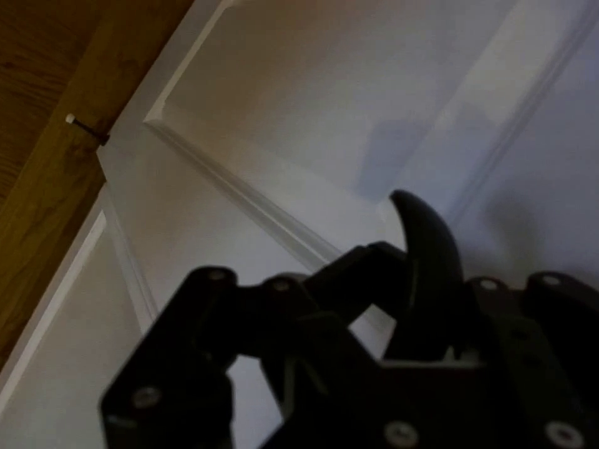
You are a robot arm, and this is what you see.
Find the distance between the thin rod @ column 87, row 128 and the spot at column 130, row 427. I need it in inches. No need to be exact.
35 inches
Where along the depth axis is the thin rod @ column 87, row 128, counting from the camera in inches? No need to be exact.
34 inches
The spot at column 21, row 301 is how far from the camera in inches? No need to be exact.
36 inches
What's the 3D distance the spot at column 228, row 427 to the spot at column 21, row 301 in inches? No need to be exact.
39 inches
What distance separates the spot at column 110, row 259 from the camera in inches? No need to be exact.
28 inches
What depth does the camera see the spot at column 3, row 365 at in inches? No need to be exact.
37 inches
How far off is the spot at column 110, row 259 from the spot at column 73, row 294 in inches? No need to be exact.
5 inches
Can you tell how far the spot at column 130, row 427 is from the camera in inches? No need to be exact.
3 inches
